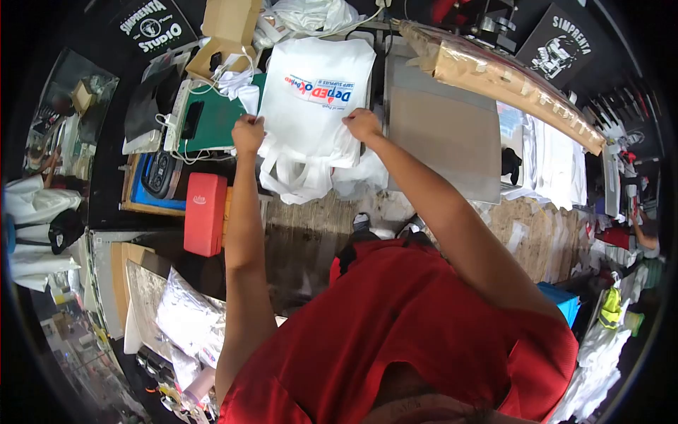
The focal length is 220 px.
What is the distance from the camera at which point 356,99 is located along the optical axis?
0.581 m

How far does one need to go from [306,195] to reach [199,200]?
0.640 metres

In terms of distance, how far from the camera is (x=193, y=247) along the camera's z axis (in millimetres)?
881

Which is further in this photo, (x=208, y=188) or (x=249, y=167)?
(x=208, y=188)

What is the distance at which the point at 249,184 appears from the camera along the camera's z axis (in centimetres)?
42.2

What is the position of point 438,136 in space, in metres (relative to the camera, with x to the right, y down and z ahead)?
(0.271, -0.194, 0.537)

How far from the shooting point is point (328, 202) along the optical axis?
1.446 meters

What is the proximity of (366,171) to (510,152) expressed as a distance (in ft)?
3.072

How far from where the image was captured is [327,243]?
4.751ft

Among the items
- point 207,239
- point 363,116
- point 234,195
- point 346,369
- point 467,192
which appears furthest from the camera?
point 207,239

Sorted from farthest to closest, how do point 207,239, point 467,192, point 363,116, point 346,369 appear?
1. point 207,239
2. point 467,192
3. point 363,116
4. point 346,369

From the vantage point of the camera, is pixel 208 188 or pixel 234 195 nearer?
pixel 234 195

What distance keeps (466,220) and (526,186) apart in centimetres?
72.6

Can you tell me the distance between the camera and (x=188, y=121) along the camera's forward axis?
70.3 cm

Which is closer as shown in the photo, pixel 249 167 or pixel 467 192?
pixel 249 167

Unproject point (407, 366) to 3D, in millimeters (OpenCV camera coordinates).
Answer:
(58, 138, 145)

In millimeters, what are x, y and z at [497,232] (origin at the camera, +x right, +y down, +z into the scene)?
(1261, 197, 1404)

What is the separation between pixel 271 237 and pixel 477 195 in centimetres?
128.8

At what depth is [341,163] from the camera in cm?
61.5

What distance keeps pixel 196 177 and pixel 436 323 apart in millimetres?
1132

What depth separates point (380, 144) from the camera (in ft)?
1.410

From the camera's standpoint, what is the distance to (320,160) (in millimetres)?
611

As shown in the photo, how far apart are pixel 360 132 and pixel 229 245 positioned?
0.356 meters
